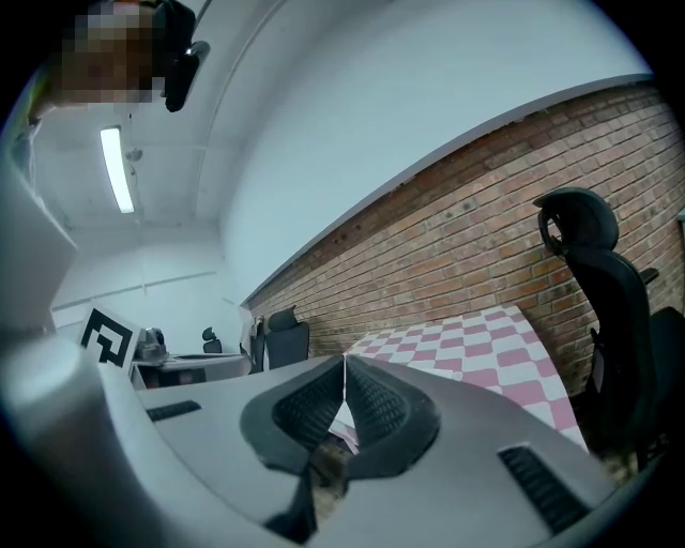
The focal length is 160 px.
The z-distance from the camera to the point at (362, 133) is 25 inches.
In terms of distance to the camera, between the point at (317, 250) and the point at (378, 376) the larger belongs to the point at (317, 250).
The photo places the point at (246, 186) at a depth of 60 inches.
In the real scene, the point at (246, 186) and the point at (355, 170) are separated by 59 inches, point to point.
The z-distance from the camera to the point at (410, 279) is 30 inches.
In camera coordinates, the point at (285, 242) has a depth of 46 inches.
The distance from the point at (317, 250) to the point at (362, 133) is 31 inches.
